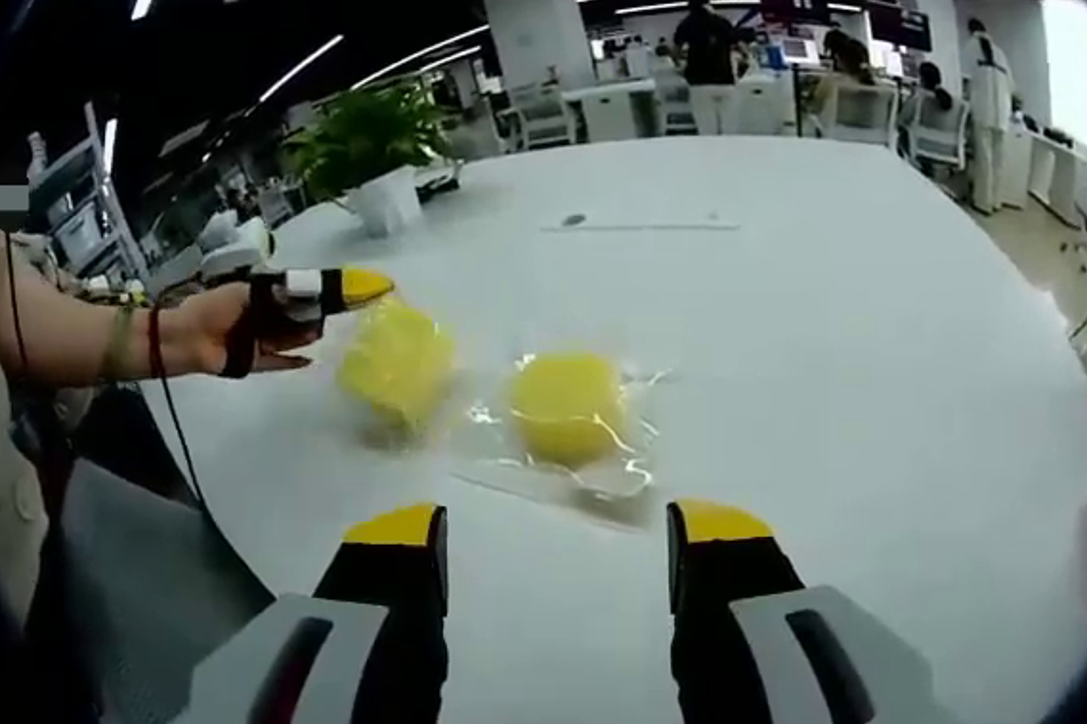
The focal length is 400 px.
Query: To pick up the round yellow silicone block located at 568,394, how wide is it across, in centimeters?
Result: That'd be about 7.4 cm.
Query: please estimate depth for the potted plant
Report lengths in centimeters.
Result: Roughly 67.2 cm.
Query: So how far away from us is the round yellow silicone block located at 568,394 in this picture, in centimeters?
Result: 26.7 cm or so.
